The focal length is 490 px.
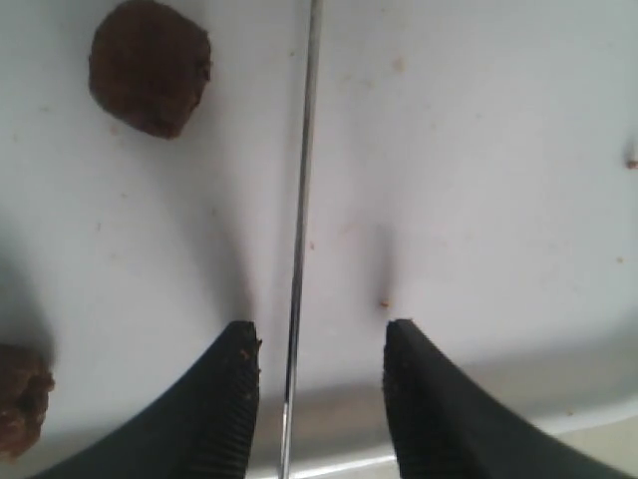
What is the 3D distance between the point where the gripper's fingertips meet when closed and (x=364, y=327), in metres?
0.019

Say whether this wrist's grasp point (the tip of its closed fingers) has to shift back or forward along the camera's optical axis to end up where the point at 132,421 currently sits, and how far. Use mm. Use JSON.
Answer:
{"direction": "back", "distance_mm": 45}

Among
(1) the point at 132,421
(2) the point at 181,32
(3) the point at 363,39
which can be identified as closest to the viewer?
(1) the point at 132,421

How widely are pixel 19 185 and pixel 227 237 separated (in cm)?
5.0

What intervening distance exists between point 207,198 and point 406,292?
59 mm

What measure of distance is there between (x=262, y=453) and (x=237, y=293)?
4.4 cm

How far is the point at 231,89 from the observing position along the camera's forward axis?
0.389ft

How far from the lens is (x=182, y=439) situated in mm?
69

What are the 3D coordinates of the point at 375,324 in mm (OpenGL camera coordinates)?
(16, -29, -135)

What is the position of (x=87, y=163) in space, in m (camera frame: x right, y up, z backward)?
(-0.055, 0.013, -0.117)

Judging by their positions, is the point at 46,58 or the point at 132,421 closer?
the point at 132,421

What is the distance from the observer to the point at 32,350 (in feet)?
0.404

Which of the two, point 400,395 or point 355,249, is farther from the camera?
point 355,249

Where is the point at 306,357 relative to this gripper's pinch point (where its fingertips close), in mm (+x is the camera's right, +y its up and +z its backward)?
(-5, -4, -15)

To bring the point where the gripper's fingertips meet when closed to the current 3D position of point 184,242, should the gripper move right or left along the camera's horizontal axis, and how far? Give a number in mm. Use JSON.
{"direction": "left", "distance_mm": 35}

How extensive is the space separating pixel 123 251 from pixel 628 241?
0.443 ft

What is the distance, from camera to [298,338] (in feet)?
0.433

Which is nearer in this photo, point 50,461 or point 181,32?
point 181,32

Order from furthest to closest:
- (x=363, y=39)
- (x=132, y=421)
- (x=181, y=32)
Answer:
(x=363, y=39), (x=181, y=32), (x=132, y=421)

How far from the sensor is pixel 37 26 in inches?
4.46

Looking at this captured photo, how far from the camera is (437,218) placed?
131 millimetres

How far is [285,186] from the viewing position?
0.124 metres

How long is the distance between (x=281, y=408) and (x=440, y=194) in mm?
72

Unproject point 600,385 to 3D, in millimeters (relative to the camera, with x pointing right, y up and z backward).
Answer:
(80, -47, -140)

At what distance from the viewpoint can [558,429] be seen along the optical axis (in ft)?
0.446

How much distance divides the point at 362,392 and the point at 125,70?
102 millimetres

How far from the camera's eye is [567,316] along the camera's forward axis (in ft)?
0.460
